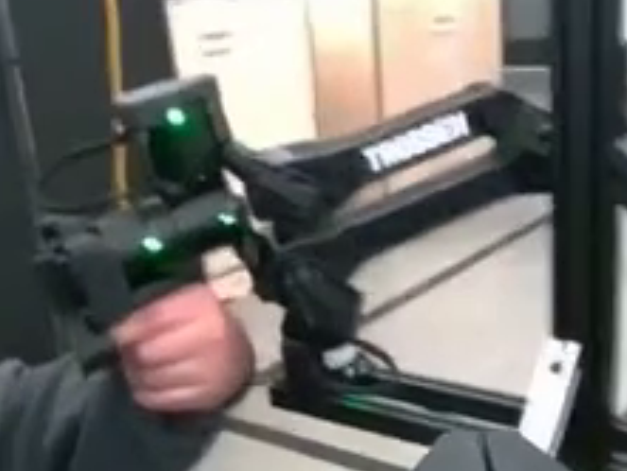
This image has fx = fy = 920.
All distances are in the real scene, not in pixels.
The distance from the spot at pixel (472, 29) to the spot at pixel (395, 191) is 308.5cm.
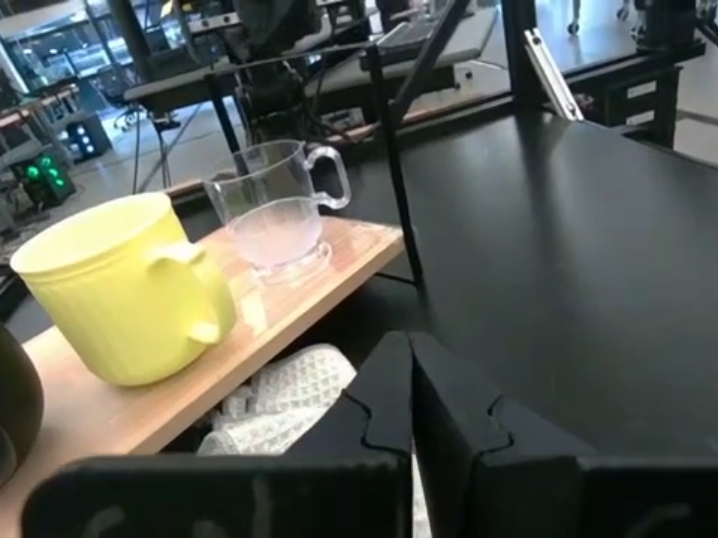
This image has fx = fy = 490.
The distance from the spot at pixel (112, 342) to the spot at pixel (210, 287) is 5.9cm.
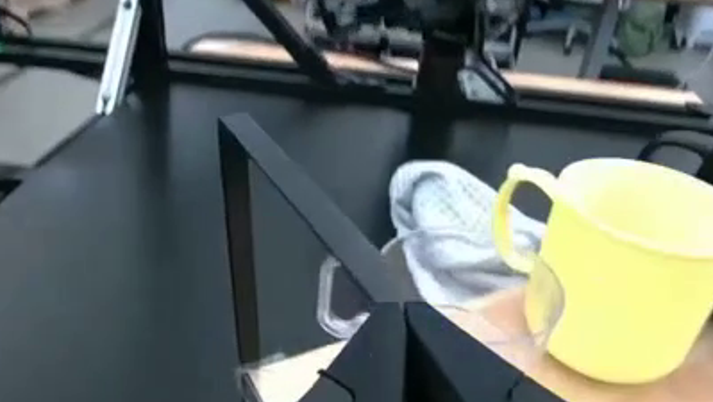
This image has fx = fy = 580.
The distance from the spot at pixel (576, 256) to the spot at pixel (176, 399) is 22.2cm.
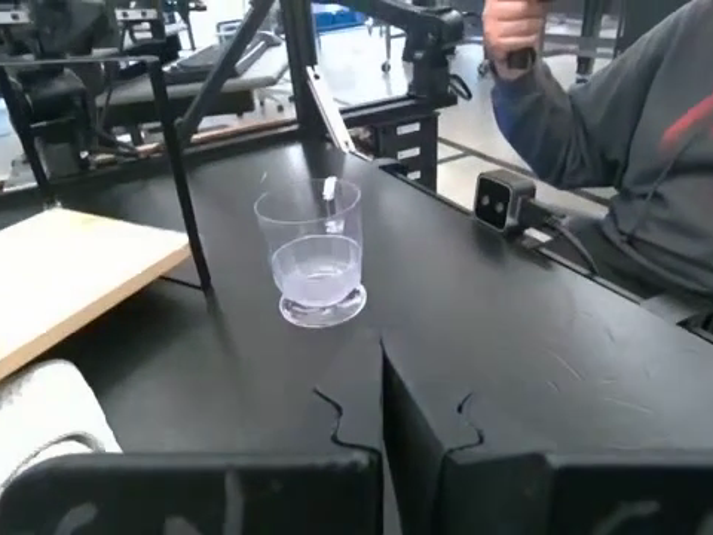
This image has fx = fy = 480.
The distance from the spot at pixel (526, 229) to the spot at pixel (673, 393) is 19.1cm.
